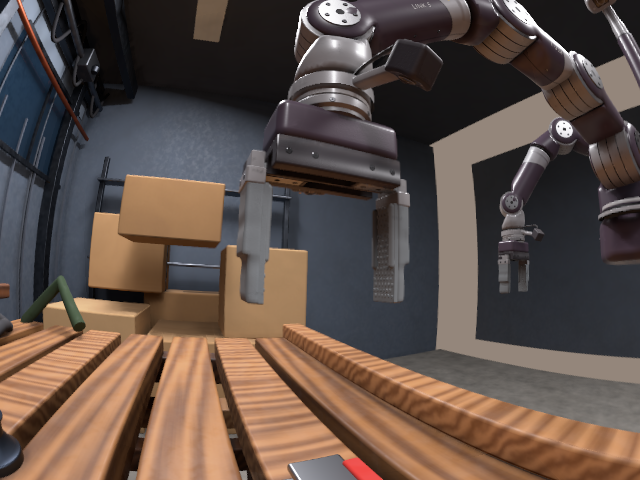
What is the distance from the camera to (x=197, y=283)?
309.7 centimetres

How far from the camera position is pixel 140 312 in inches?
70.34

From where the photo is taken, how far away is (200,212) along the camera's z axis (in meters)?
1.832

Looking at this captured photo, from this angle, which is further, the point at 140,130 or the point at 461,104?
the point at 461,104

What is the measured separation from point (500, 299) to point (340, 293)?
3.012 m

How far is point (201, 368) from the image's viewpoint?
718 mm

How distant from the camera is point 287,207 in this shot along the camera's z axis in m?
3.348

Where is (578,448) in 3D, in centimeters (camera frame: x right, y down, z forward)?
(30.0, 24.2, 19.2)

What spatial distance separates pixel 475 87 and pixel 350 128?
148.01 inches

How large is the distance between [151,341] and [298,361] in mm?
541

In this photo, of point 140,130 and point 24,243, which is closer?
point 24,243

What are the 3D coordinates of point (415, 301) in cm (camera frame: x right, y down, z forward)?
(142.5, 91.7, 425.9)

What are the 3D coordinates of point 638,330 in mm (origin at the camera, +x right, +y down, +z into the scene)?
(4149, 1179, 2174)

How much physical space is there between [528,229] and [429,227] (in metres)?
1.752

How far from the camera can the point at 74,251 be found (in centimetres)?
254.1

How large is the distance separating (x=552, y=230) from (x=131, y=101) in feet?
20.303

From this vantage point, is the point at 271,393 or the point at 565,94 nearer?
the point at 565,94

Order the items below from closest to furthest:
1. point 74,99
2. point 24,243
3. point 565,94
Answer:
1. point 565,94
2. point 24,243
3. point 74,99

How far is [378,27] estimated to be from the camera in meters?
0.218

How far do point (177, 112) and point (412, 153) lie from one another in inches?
138.80

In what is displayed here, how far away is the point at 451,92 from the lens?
10.340 feet

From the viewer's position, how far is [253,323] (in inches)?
78.46

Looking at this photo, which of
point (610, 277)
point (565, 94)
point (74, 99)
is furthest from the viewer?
point (610, 277)
